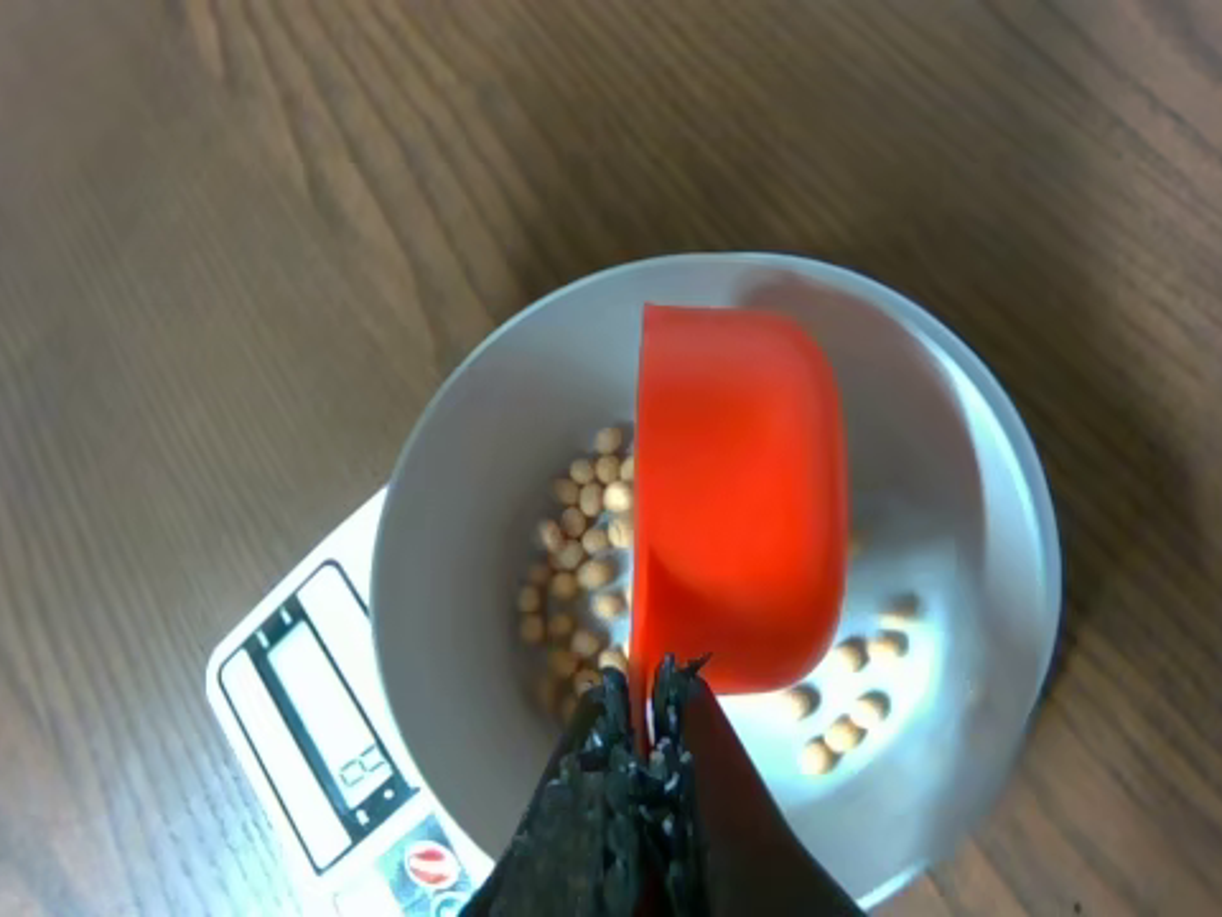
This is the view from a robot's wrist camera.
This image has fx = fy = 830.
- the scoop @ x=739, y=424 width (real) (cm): 3.0
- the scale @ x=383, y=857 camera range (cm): 21.7
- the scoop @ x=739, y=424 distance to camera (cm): 11.5
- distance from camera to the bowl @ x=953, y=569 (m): 0.166
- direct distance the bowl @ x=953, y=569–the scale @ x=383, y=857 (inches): 6.4
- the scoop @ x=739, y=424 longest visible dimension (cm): 5.7
